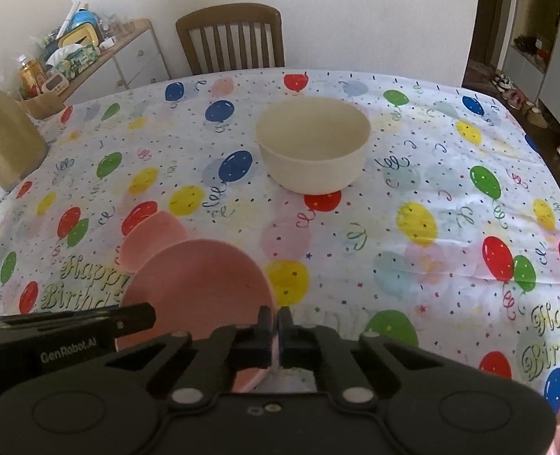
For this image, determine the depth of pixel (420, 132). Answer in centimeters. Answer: around 33.5 cm
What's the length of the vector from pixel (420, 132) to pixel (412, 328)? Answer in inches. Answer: around 10.1 in
